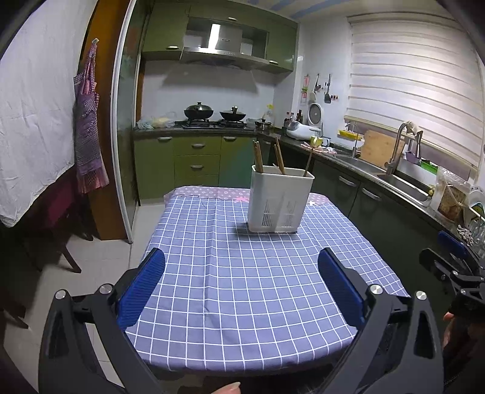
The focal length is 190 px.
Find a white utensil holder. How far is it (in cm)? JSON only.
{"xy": [278, 197], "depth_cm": 42.6}
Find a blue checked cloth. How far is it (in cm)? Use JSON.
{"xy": [238, 300], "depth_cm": 28.6}
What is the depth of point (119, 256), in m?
1.16
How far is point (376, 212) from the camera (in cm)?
79.0
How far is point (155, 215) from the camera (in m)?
1.72
